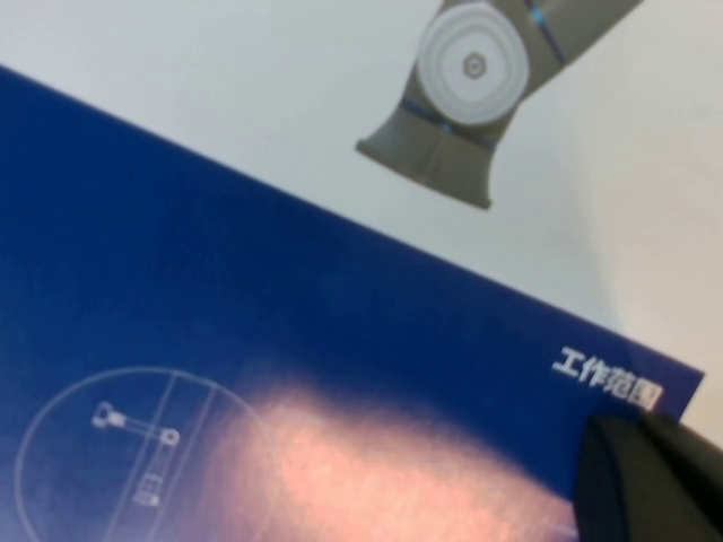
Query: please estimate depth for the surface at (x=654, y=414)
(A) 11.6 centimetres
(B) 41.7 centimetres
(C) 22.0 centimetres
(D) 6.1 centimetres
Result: A
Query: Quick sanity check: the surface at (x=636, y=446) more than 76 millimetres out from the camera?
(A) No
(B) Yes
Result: B
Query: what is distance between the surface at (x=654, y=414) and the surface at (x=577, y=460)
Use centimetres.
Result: 1.5 centimetres
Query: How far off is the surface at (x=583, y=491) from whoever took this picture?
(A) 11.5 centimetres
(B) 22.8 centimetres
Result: A
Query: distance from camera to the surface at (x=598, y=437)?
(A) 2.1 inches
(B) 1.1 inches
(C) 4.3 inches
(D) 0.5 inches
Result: C
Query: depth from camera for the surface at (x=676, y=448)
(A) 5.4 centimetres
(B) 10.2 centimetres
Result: B
